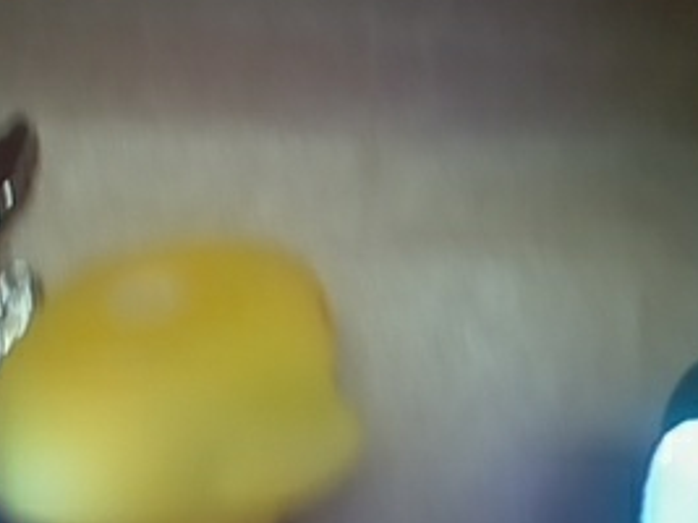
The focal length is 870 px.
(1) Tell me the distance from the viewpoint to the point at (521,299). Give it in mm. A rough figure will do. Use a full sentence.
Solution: Relative to the camera, the point at (521,299) sits at a depth of 105 mm.
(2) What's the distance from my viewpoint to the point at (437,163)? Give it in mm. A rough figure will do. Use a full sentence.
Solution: The camera is separated from the point at (437,163) by 106 mm.
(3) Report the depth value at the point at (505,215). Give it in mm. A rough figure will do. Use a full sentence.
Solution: The distance from the camera to the point at (505,215) comes out to 106 mm.
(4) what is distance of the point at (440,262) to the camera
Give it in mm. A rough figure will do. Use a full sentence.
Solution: The distance from the camera to the point at (440,262) comes out to 105 mm.
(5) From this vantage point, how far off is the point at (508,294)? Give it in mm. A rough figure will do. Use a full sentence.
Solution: Measured from the camera, the point at (508,294) is 105 mm away.
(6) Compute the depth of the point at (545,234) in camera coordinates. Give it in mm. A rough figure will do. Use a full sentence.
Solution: The point at (545,234) lies at roughly 106 mm from the camera.
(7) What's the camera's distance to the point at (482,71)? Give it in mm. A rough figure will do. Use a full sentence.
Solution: Seen from the camera, the point at (482,71) lies at a depth of 107 mm.
